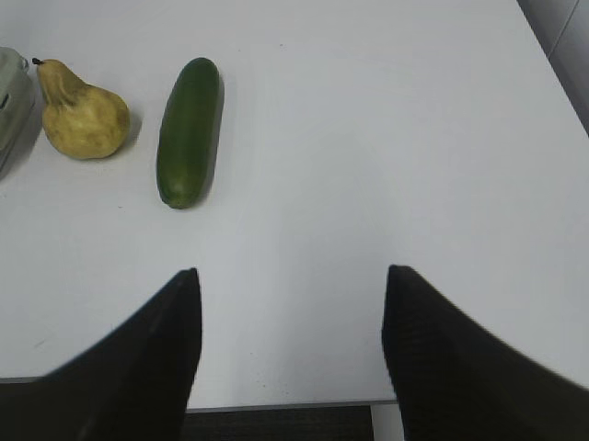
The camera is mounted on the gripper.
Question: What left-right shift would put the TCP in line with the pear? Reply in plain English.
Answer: The side offset from the fingertips to the pear works out to 6.6in left.

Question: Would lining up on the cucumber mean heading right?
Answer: no

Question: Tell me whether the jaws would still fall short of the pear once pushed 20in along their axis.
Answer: no

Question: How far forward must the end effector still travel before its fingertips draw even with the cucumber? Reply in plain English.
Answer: In the pointing direction, the distance still to close between the jaws and the cucumber is 11.4in.

